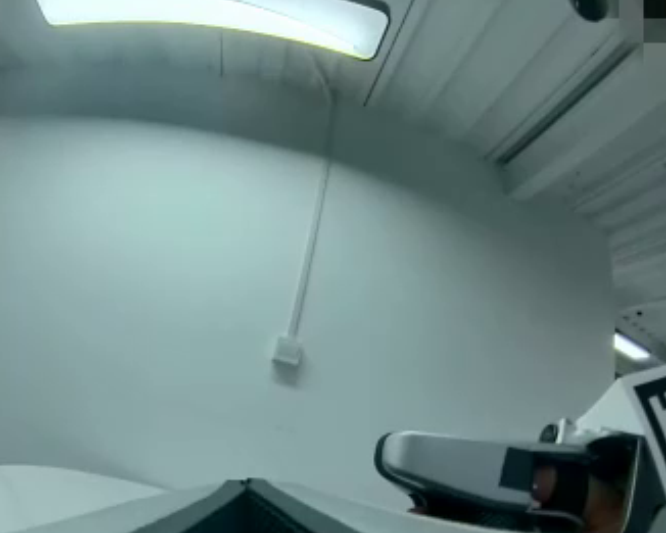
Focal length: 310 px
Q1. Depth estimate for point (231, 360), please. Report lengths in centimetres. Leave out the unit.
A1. 94.2

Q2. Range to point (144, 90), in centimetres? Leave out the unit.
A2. 120.1

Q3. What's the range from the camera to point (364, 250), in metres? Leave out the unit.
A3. 1.209

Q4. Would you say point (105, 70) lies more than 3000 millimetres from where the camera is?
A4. nope

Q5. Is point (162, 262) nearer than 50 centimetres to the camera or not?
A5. nope

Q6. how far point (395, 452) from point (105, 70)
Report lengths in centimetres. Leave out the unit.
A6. 189.3

